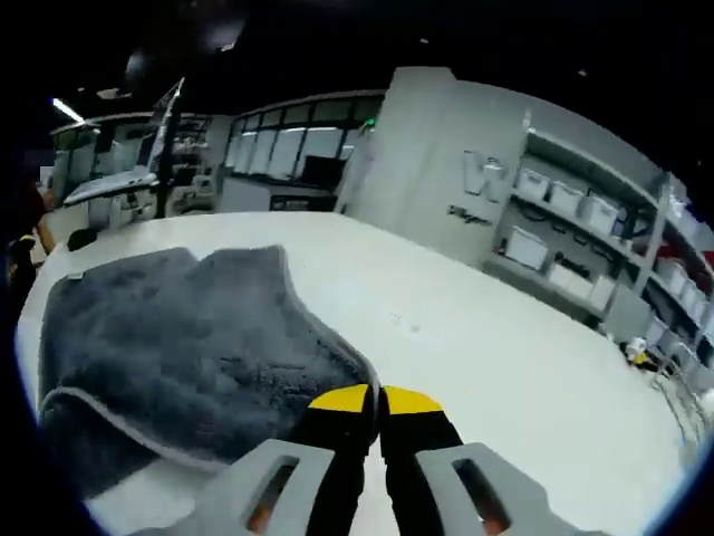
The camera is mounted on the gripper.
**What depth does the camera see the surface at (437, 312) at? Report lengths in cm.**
It's roughly 40.3 cm from the lens.

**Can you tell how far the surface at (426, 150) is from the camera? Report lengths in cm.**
The camera is 222.8 cm from the surface at (426, 150).

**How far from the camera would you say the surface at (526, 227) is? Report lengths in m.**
The depth is 2.005 m.

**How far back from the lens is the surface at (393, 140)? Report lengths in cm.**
Somewhere near 236.5 cm.

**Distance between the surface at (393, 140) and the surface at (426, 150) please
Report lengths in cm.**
Somewhere around 42.3 cm.

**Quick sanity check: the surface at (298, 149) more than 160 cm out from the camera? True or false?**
True.

